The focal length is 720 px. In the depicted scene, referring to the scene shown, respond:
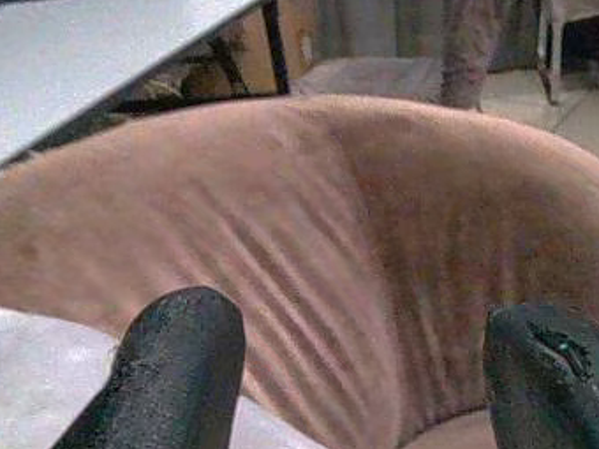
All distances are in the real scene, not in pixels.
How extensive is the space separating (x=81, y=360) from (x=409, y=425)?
19.34 inches

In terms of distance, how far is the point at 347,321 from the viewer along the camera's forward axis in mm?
659

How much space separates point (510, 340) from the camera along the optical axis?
0.088 metres

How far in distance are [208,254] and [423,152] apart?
0.835ft

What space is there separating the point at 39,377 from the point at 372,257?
1.389 feet

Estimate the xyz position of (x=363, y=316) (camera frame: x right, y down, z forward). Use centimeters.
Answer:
(6.0, 8.7, 67.3)

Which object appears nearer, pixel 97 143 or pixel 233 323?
pixel 233 323

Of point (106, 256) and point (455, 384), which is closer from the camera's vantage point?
point (106, 256)

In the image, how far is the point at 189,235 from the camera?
57.6 cm

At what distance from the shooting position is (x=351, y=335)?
0.658m

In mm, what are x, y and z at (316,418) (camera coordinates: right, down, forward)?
(14, 165, 603)

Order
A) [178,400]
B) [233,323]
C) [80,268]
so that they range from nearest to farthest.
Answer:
[178,400]
[233,323]
[80,268]

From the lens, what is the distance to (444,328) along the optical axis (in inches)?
28.39

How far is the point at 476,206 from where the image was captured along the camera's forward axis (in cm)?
70.9

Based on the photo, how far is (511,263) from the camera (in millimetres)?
715

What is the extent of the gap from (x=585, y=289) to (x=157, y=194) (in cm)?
43.6

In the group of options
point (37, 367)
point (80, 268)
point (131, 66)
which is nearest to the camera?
point (37, 367)

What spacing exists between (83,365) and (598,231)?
55.9cm

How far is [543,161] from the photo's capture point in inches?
28.20

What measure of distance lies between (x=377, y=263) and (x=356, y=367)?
0.103 metres

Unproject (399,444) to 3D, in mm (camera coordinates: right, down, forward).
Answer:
(103, 228, 731)

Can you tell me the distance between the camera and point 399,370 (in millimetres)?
710

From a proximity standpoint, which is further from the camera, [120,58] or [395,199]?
[120,58]
